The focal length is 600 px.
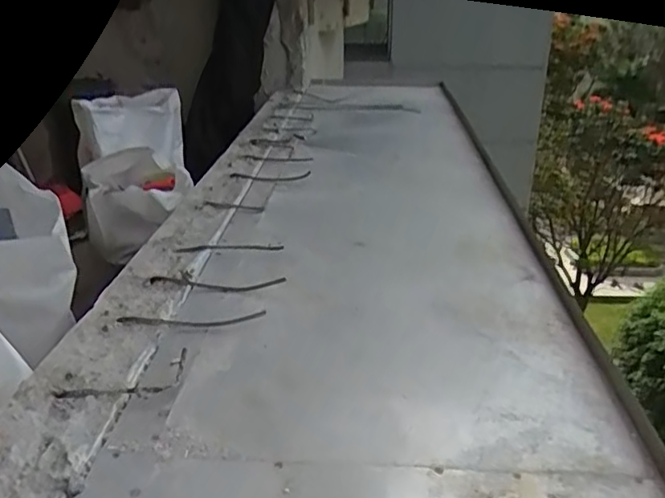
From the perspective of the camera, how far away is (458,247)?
1203 millimetres

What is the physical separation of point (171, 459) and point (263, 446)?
97 mm

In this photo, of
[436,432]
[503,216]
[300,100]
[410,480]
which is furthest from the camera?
[300,100]

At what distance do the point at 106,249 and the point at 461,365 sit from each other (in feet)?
3.058

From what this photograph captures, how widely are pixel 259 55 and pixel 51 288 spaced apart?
58.39 inches

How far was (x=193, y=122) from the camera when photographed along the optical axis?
211.2 centimetres

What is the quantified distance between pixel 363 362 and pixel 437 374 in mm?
94

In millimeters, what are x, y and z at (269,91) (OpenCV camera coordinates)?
(-229, -572, 2177)

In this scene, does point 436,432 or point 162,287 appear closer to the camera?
point 436,432

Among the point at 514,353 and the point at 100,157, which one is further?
the point at 100,157

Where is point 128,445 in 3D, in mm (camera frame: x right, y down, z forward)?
(-221, 213, 650)

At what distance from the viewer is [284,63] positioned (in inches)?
86.08

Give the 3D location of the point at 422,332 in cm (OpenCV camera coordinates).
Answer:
(12.5, 11.5, 82.9)

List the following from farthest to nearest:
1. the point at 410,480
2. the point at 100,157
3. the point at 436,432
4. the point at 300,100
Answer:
the point at 300,100
the point at 100,157
the point at 436,432
the point at 410,480

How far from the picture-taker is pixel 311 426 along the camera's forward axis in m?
0.673

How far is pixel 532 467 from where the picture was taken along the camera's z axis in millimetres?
629

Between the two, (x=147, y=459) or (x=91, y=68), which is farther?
(x=91, y=68)

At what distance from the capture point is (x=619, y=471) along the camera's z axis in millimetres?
622

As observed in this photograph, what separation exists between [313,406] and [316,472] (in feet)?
0.302

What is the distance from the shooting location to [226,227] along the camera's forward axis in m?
1.160

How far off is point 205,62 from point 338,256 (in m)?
1.357

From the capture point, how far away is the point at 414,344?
0.797 metres

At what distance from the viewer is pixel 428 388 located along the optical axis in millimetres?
736
